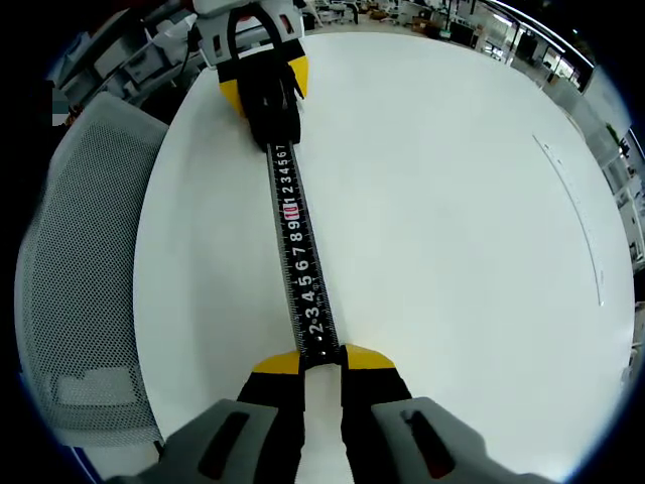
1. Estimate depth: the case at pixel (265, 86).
12.3 centimeters or so.
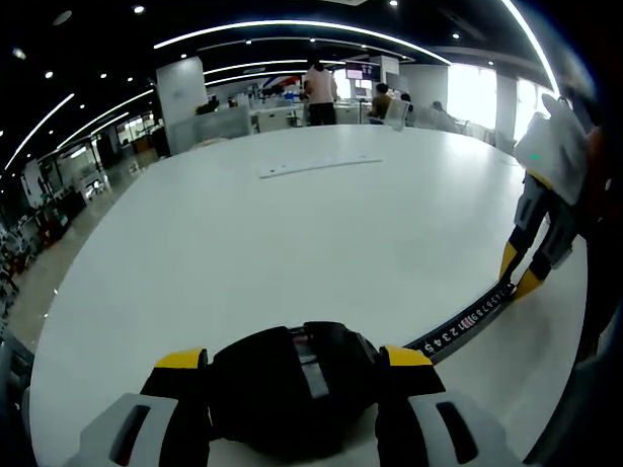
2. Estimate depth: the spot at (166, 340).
14.4 centimeters or so.
